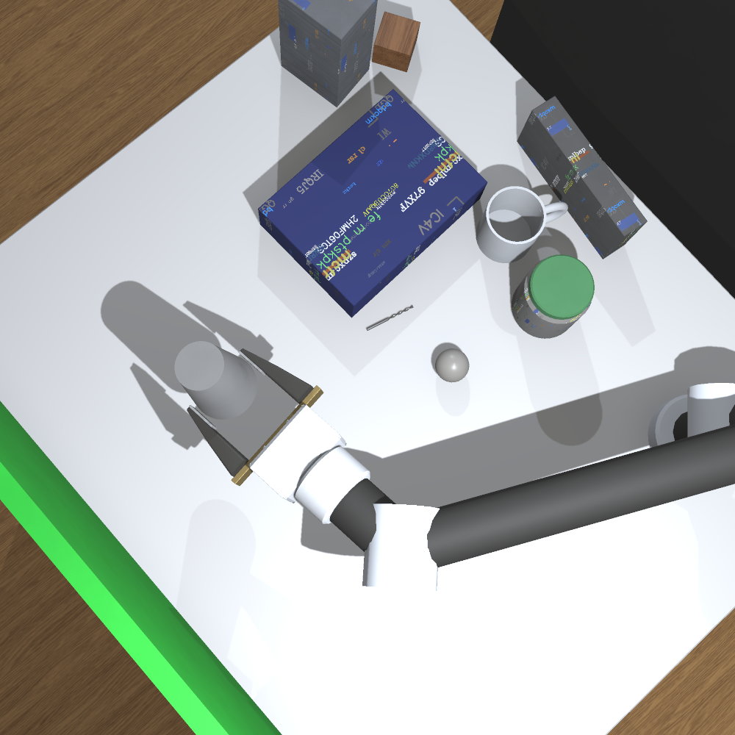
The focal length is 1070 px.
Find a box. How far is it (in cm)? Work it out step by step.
Pixel: (371, 202)
Endpoints: (301, 266), (441, 136)
Size in pixels = sqrt((441 - 301)^2 + (266 - 136)^2) = 191 px
True size ≈ 22.6 cm
Distance = focal length * true size / size in pixels = 1070 * 22.6 / 191 = 126.6 cm
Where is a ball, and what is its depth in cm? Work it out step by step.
Pixel: (452, 365)
Endpoints: (435, 365), (468, 365)
Size in pixels = 468 - 435 = 33 px
True size ≈ 3.8 cm
Distance = focal length * true size / size in pixels = 1070 * 3.8 / 33 = 123.2 cm
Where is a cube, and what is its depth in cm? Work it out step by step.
Pixel: (395, 41)
Endpoints: (388, 66), (402, 17)
Size in pixels = sqrt((402 - 388)^2 + (66 - 17)^2) = 51 px
True size ≈ 6.1 cm
Distance = focal length * true size / size in pixels = 1070 * 6.1 / 51 = 128.0 cm
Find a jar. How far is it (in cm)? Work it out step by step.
Pixel: (553, 296)
Endpoints: (528, 272), (576, 320)
Size in pixels = sqrt((576 - 528)^2 + (320 - 272)^2) = 68 px
True size ≈ 7.7 cm
Distance = focal length * true size / size in pixels = 1070 * 7.7 / 68 = 121.2 cm
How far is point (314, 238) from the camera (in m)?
1.23
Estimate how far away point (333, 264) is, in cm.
122.2
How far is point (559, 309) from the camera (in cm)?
118.2
